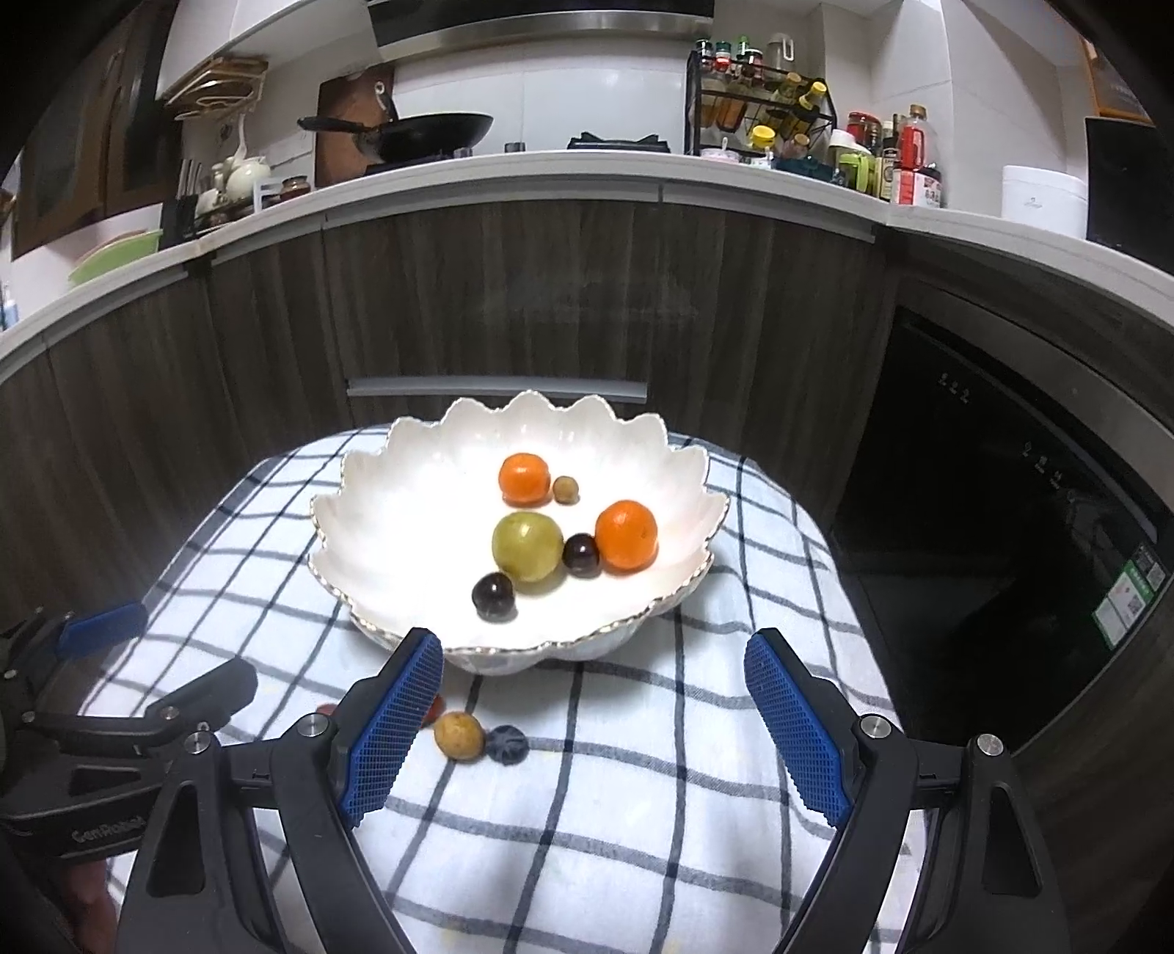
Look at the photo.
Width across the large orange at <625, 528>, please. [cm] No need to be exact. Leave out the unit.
4
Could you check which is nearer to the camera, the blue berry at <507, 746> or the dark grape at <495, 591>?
blue berry
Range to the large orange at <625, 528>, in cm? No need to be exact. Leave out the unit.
30
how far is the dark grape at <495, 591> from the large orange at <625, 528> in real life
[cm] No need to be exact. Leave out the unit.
9
